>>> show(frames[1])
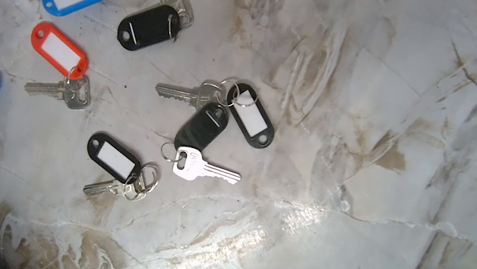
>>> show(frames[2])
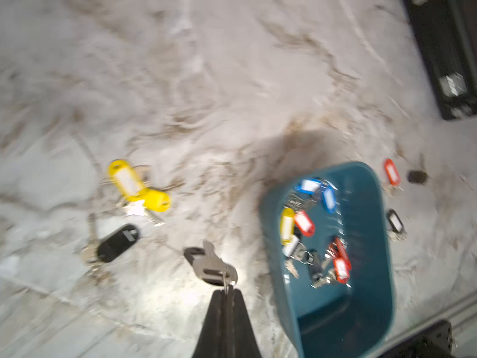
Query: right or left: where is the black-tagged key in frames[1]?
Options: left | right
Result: left
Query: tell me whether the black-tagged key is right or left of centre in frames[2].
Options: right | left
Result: left
